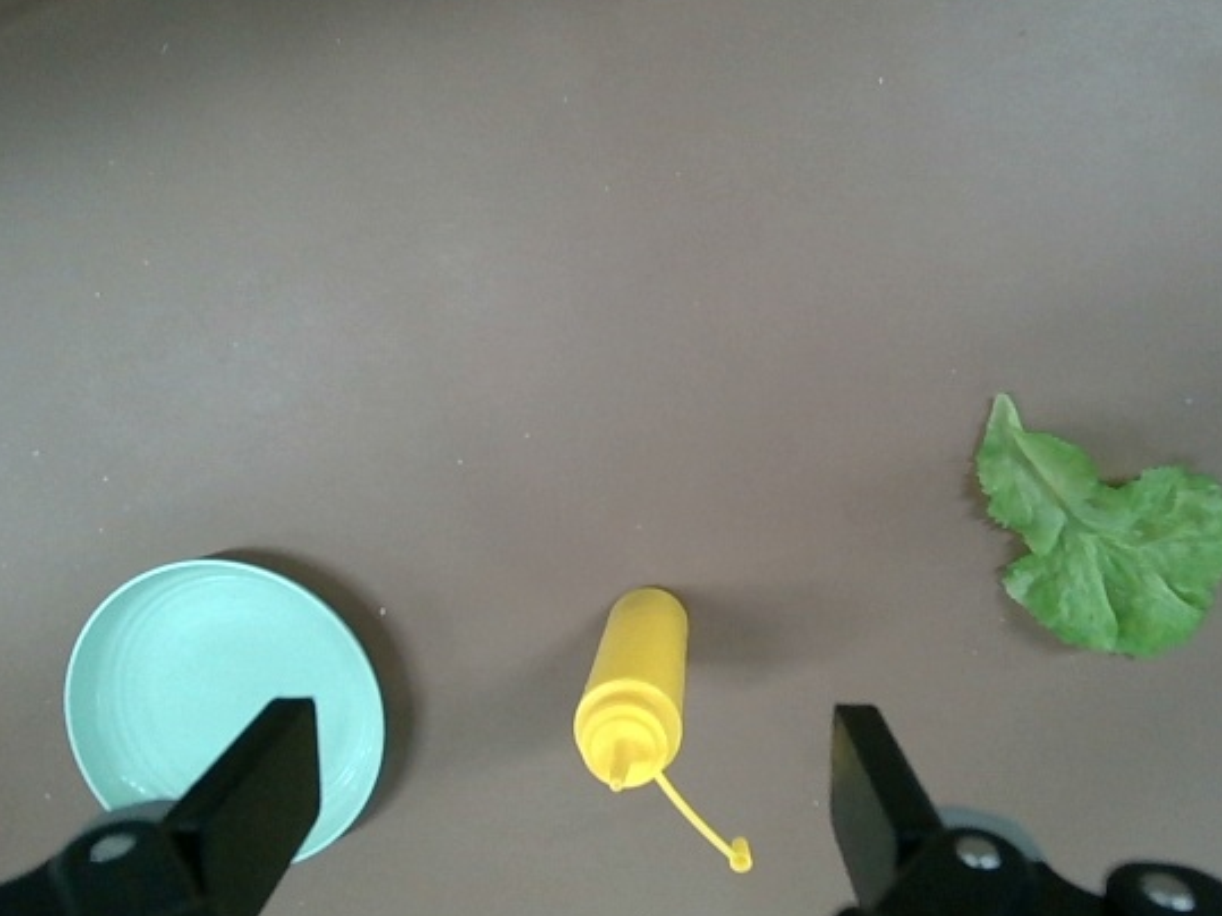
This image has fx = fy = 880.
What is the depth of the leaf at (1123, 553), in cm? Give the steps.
Physical span ≈ 13.6 cm
Edges: (988, 499), (1213, 590)
Apparent span = √((1213 − 988)² + (590 − 499)²) = 243 px
Depth = focal length × physical span / apparent span = 880 × 13.6 / 243 = 49.3 cm
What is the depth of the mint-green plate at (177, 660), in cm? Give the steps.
Physical span ≈ 19.6 cm
Edges: (70, 658), (382, 740)
Apparent span = √((382 − 70)² + (740 − 658)²) = 323 px
Depth = focal length × physical span / apparent span = 880 × 19.6 / 323 = 53.4 cm
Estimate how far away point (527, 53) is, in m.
0.485
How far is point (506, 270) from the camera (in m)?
0.501
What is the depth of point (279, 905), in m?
0.563
